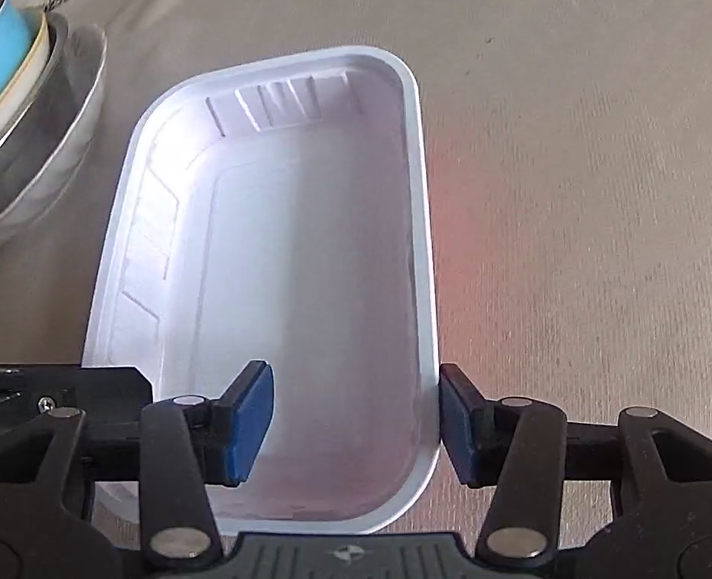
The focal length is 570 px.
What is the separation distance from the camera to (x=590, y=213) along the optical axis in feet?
0.634

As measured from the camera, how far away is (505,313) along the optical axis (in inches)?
7.35

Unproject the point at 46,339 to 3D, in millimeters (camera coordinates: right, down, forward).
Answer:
(-144, 26, 238)

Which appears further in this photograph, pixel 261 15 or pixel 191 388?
pixel 261 15

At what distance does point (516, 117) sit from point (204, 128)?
0.413 feet

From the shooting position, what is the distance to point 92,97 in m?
0.254

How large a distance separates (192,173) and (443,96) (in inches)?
4.37

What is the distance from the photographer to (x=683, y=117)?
198 mm

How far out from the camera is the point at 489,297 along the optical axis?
19.0cm

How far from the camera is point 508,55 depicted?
0.237m

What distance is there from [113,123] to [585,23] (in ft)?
0.842

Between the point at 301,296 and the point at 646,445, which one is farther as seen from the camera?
the point at 301,296

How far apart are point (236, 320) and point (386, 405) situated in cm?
6.0

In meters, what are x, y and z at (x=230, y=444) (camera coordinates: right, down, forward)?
(-0.023, 0.029, 0.103)

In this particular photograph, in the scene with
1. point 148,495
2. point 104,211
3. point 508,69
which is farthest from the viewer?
point 104,211

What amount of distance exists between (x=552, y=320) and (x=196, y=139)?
14.8cm

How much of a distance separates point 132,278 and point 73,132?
11.6cm

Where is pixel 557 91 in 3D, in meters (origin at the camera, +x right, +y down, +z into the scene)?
(0.086, -0.082, 0.221)

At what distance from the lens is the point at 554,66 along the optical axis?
228mm

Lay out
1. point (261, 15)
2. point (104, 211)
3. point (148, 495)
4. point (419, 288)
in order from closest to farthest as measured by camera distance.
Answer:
1. point (148, 495)
2. point (419, 288)
3. point (104, 211)
4. point (261, 15)

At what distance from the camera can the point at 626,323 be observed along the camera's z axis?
17.4cm

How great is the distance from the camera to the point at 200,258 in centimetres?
20.1
